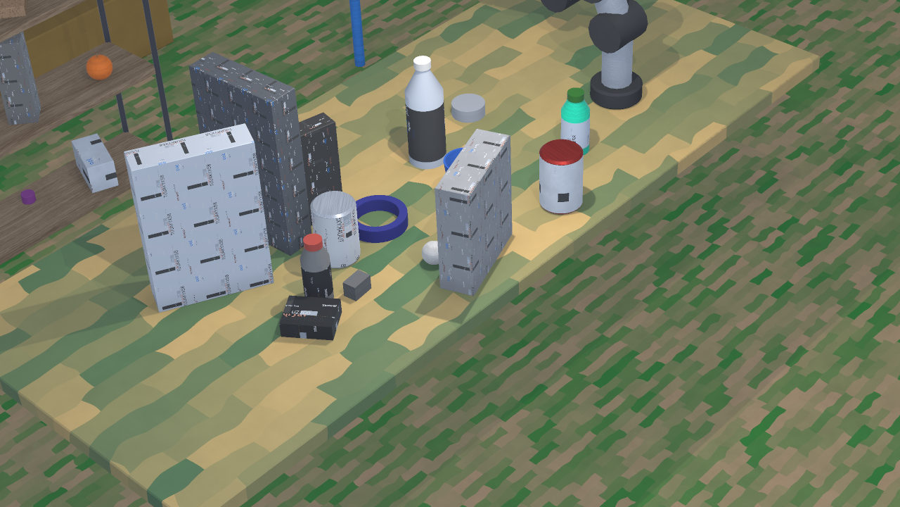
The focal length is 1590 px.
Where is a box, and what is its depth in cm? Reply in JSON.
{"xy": [200, 216], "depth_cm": 247.4}
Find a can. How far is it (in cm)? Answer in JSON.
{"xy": [337, 227], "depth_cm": 256.9}
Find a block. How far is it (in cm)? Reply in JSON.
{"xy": [356, 285], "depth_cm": 254.6}
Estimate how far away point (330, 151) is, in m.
2.660
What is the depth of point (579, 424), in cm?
322.8
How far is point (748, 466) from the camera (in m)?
3.120
